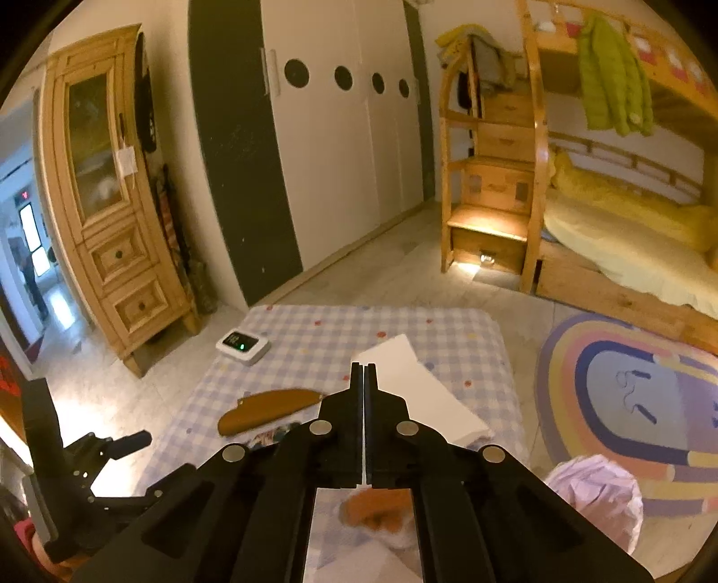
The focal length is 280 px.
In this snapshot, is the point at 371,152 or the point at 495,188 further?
the point at 371,152

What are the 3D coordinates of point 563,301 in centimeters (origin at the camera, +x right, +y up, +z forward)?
(95.5, 1.9, 106.4)

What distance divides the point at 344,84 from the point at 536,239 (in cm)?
134.1

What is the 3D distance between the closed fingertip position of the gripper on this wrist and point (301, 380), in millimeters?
265

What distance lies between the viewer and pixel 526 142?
132.4 cm

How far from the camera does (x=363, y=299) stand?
51.41 inches

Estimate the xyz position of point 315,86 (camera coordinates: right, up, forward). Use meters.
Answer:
(-0.246, 1.136, 1.087)

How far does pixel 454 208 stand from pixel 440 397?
4.411ft

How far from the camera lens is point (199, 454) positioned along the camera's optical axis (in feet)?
0.886

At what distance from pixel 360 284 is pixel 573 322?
1063mm

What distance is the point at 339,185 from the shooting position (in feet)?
4.875

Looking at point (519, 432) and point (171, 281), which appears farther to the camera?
point (171, 281)

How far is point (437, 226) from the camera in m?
2.001

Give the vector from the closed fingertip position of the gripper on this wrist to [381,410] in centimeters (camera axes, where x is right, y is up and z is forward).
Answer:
(0.6, -0.2, -3.3)

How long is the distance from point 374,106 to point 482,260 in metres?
1.222

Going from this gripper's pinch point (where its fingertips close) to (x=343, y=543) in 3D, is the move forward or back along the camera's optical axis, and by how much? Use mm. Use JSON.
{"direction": "forward", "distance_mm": 56}

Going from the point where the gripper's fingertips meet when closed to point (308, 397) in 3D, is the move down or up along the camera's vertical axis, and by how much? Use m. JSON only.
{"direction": "down", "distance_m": 0.081}

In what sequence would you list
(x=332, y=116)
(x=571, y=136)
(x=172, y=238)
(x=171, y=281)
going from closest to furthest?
(x=171, y=281), (x=172, y=238), (x=332, y=116), (x=571, y=136)

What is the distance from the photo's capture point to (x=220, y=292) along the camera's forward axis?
1.335 m

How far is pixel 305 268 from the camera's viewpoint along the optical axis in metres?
1.465

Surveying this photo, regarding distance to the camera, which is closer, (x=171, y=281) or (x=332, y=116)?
(x=171, y=281)

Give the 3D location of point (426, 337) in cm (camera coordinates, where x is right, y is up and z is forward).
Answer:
(9.7, -4.9, 41.5)

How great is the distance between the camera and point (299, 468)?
6.7cm

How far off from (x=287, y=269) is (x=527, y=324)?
3.807 ft

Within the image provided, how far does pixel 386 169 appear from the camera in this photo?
5.967 ft

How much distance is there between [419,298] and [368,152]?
3.409 feet

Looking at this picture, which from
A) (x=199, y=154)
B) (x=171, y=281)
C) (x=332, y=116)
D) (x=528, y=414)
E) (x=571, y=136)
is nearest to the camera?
(x=528, y=414)
